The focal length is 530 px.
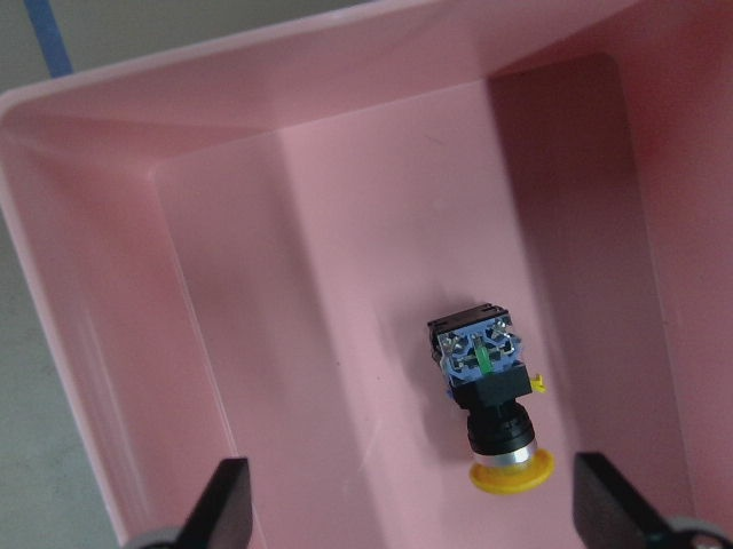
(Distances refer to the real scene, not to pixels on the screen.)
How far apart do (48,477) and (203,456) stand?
0.093 meters

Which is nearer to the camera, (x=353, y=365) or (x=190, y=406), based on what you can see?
(x=190, y=406)

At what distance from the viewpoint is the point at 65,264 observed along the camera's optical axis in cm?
15.6

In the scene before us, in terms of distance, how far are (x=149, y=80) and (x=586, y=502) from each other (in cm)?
16.0

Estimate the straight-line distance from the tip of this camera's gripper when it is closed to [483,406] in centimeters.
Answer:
7.2

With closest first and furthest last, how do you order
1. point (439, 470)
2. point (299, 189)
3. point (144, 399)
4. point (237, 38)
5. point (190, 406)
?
point (237, 38) → point (144, 399) → point (190, 406) → point (299, 189) → point (439, 470)

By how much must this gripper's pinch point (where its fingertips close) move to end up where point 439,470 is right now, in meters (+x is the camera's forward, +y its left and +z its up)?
(0.097, -0.022, -0.037)

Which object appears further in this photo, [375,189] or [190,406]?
[375,189]

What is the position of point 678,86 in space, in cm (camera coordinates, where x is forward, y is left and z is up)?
(21.2, -12.4, 7.6)

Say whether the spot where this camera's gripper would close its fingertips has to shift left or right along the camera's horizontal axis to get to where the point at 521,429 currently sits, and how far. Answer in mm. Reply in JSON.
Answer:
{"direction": "right", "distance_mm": 53}

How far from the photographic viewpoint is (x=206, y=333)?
0.793ft

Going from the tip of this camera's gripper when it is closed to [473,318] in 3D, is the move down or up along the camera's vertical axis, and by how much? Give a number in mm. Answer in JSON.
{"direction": "up", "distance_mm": 40}

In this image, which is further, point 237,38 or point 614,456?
point 614,456

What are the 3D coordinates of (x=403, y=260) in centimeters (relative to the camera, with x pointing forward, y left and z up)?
(24.4, -1.6, 0.7)

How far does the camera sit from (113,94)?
0.147m

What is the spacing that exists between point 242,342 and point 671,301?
7.91 inches

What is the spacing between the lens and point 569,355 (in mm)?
255

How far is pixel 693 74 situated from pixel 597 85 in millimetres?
43

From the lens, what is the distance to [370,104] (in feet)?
0.760

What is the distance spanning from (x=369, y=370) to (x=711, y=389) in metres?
0.155

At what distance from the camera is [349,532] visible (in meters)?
0.258

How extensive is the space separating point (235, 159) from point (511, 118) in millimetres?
124

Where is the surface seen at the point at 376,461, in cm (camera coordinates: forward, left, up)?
(25.5, -0.4, -8.9)

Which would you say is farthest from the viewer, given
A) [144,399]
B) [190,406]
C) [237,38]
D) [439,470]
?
[439,470]

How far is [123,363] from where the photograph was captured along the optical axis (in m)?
0.173

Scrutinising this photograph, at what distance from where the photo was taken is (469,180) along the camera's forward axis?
0.792 ft

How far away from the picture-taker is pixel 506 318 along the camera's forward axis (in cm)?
22.4
